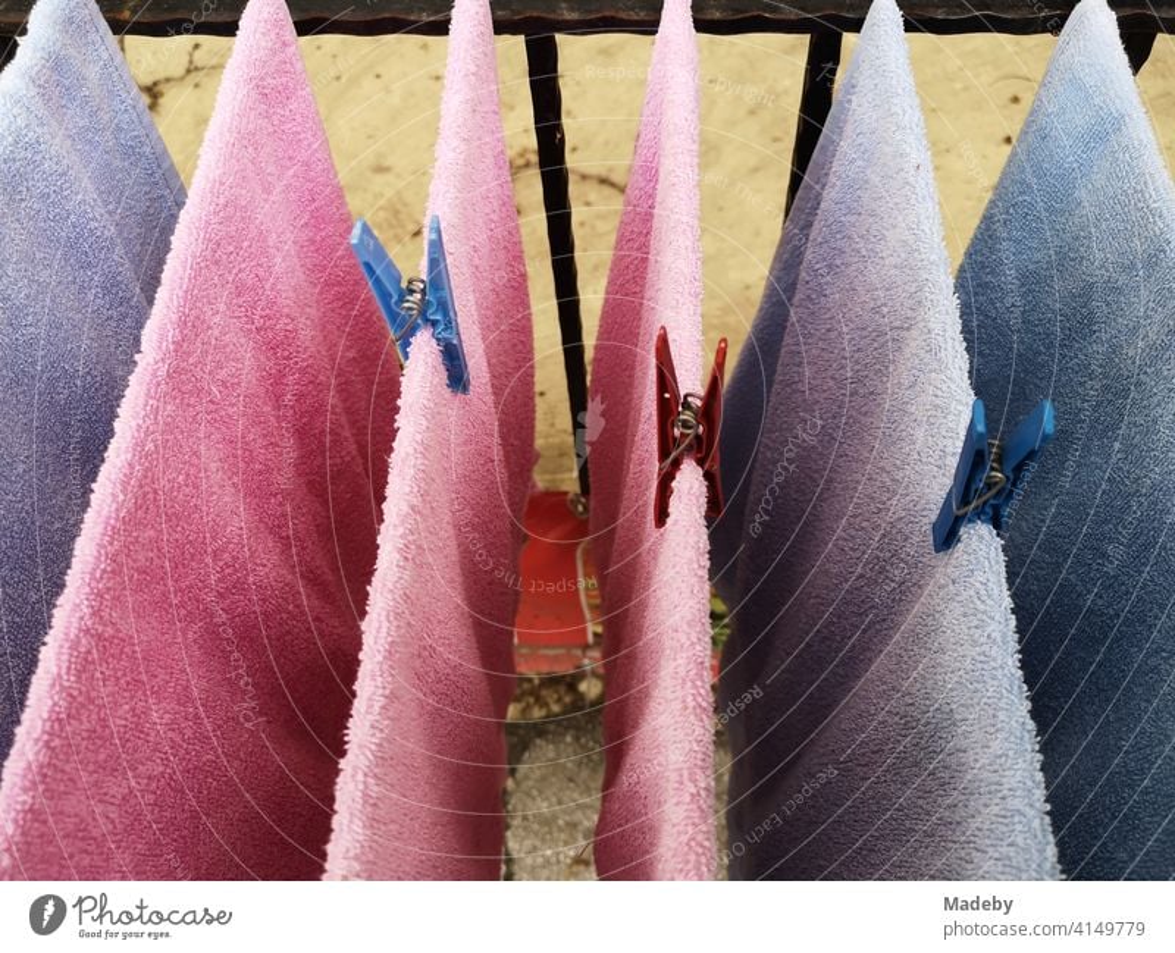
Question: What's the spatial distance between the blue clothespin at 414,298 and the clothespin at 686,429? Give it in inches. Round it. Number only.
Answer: 4

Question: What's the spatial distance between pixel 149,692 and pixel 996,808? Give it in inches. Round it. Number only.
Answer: 12

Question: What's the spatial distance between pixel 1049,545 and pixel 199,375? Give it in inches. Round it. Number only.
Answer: 15

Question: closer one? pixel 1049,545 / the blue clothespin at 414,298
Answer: blue clothespin at 414,298

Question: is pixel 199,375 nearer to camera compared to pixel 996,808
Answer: no

